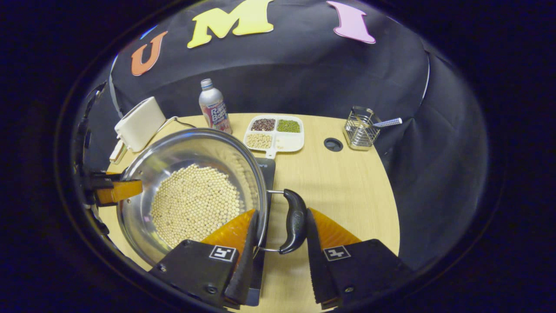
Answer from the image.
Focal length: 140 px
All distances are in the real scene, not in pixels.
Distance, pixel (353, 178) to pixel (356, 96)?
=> 41.5cm
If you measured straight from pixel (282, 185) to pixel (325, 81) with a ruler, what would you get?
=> 45.8cm
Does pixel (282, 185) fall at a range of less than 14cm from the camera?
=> no
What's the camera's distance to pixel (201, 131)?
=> 20.2cm
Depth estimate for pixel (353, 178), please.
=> 28.2cm
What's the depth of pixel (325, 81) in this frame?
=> 42.9cm
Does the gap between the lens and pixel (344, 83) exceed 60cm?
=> no
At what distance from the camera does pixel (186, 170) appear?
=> 22.6cm
